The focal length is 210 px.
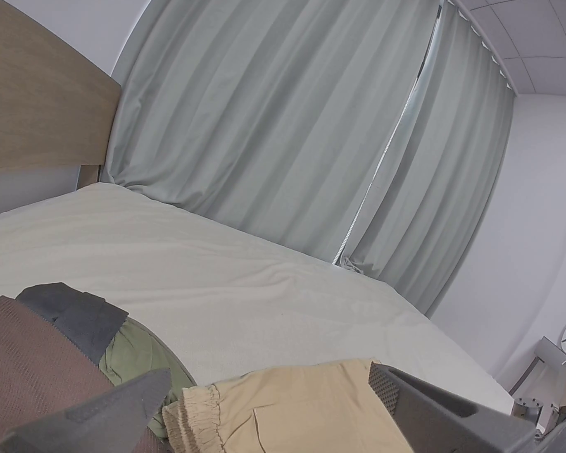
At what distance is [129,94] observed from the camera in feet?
2.58

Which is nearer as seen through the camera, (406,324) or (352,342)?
(352,342)

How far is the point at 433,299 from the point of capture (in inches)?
67.45

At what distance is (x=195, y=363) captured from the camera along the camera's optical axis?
0.793 ft

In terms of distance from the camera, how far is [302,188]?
119.1cm

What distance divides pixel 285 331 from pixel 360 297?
1.970ft

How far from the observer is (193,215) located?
1000mm

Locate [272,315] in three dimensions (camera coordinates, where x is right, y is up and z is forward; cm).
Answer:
(-2.2, -19.8, 45.4)

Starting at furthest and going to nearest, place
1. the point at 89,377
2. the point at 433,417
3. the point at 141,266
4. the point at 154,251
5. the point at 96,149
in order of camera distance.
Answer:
the point at 96,149
the point at 154,251
the point at 141,266
the point at 89,377
the point at 433,417

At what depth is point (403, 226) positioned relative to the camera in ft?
4.68

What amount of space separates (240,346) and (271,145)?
3.204ft

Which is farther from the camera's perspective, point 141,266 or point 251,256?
point 251,256

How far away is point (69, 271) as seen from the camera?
258 millimetres

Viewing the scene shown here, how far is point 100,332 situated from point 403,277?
6.272ft

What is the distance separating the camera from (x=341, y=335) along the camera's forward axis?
1.622ft

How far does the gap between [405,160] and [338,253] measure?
762mm

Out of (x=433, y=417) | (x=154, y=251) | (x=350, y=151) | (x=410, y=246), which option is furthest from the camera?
(x=410, y=246)

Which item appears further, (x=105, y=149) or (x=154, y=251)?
(x=105, y=149)

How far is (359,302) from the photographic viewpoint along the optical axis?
0.82 meters

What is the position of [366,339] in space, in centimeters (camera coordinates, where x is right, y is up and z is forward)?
(24.4, -30.9, 53.3)

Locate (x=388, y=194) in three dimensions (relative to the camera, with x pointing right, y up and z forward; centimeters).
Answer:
(69.5, 22.5, 135.9)

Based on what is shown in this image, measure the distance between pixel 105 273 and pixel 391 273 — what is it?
1755mm

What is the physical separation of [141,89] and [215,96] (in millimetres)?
362
